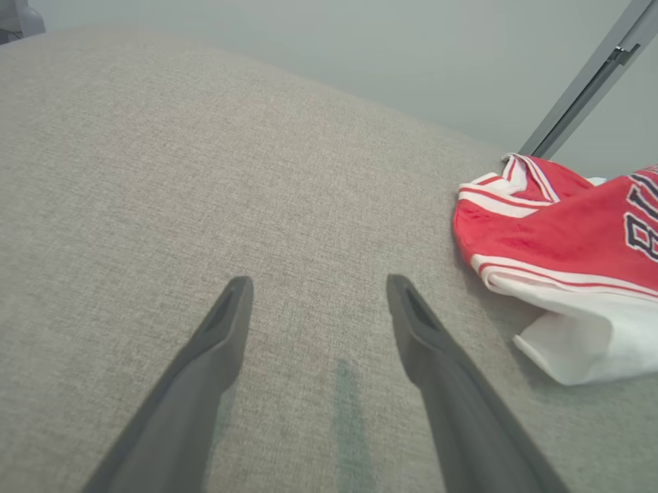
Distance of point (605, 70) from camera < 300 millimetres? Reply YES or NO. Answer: NO.
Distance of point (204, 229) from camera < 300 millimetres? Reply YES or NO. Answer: YES.
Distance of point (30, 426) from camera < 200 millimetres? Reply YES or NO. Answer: YES.
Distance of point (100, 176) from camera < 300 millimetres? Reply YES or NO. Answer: YES.
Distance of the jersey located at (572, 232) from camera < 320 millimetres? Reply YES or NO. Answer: YES.
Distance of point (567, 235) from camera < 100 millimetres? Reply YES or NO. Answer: NO.
